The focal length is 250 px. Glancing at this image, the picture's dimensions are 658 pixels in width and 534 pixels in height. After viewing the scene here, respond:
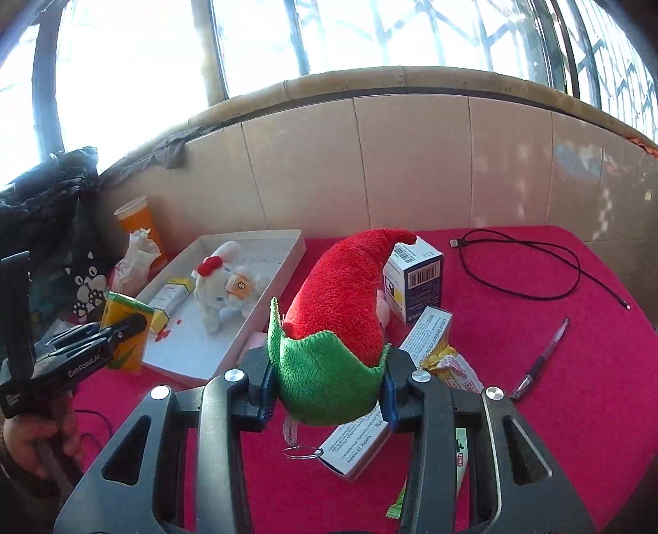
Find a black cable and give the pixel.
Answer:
(531, 263)

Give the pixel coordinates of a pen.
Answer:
[541,362]

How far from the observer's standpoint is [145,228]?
17.62 inches

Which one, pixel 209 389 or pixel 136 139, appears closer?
pixel 209 389

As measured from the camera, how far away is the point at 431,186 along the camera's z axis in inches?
15.74

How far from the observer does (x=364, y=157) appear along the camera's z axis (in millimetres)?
392

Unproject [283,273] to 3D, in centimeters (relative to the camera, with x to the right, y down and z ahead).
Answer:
(-6.0, 0.7, 35.9)

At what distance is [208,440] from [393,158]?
16.95 inches

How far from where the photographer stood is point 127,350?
0.18 metres

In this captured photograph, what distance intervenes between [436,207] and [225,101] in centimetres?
45.0

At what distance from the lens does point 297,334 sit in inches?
3.44

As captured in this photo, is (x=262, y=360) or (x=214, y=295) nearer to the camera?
(x=262, y=360)

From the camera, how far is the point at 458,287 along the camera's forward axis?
0.30 metres

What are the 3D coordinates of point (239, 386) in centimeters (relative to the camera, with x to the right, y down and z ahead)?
(-2.8, 3.8, 7.2)

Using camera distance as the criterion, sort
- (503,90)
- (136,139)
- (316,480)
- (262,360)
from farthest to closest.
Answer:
(136,139) > (503,90) > (316,480) > (262,360)

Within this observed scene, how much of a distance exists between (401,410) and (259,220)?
464 millimetres

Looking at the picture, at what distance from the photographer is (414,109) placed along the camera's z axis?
0.33m

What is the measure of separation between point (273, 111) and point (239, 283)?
316mm

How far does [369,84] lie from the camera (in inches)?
13.77
